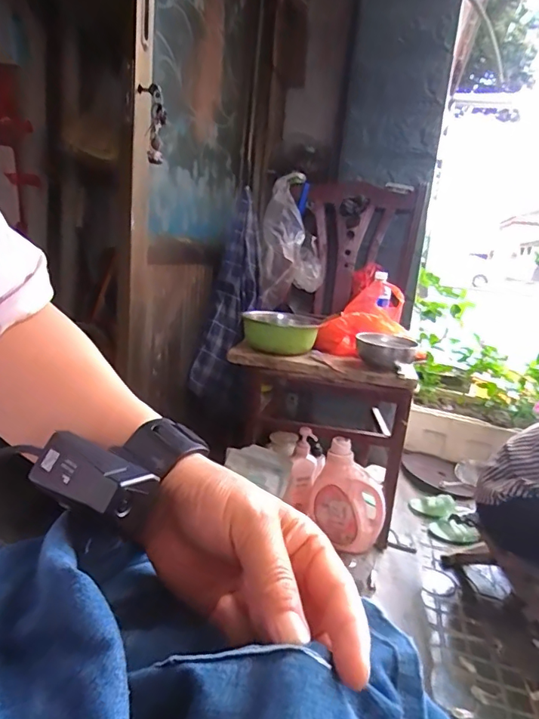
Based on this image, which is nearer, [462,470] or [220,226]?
[220,226]

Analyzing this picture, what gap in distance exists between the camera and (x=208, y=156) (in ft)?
4.643

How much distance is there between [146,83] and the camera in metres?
0.889

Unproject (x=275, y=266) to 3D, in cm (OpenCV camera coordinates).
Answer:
(1.9, -27.0, 139.0)

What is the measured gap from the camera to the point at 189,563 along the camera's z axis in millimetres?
258

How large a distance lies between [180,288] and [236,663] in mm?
1110

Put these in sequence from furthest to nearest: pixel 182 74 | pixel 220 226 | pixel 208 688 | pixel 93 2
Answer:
pixel 93 2
pixel 220 226
pixel 182 74
pixel 208 688

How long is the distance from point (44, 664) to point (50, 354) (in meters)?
0.188

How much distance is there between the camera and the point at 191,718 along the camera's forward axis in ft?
0.576

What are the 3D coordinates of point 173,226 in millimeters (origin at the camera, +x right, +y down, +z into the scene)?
(-231, -317, 1139)

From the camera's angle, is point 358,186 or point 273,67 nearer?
point 358,186

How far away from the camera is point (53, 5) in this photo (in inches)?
63.89

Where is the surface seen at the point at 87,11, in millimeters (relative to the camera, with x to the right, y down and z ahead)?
(-601, -1147, 1569)

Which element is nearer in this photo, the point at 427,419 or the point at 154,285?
the point at 154,285

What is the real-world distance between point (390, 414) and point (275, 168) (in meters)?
0.939

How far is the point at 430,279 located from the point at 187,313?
1391 millimetres

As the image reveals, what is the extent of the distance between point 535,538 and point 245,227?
106.8cm

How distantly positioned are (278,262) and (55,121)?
1.175 m

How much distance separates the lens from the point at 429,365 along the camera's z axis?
211.6cm

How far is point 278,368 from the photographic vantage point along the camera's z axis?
1.115m

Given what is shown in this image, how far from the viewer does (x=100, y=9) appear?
155.3 cm

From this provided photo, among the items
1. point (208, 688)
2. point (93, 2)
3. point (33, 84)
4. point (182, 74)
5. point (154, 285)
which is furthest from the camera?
point (33, 84)

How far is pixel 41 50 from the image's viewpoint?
68.32 inches
